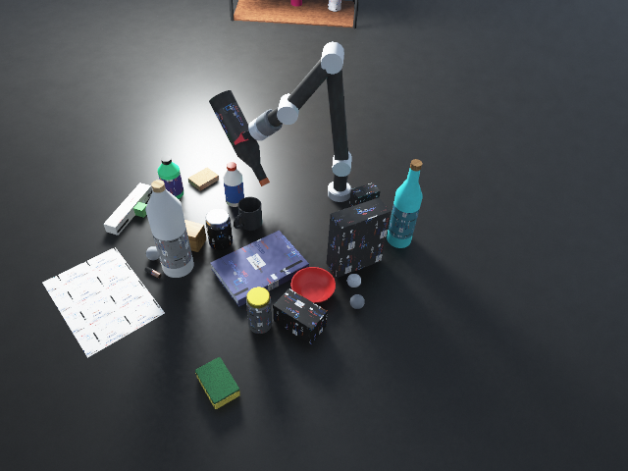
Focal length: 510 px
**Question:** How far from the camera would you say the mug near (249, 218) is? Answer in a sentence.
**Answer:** It's roughly 154 cm from the lens.

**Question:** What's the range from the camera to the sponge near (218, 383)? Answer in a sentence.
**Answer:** It's about 119 cm away.

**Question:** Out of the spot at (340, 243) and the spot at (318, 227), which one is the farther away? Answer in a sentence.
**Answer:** I think the spot at (318, 227).

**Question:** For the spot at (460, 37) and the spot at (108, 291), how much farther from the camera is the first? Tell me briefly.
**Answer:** 113 cm.

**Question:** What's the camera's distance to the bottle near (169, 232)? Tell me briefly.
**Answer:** Roughly 131 cm.

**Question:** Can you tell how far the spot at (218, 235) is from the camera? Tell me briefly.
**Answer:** About 146 cm.

